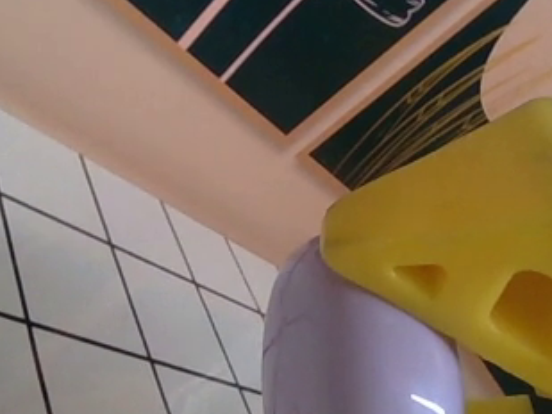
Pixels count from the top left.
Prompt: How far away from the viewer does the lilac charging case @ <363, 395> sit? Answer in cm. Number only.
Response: 8.9

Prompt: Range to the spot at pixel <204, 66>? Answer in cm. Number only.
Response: 59.4

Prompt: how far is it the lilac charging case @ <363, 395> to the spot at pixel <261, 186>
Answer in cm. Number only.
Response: 64.7

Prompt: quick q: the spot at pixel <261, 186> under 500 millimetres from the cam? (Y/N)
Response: N

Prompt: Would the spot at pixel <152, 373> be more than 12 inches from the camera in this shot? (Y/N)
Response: Y

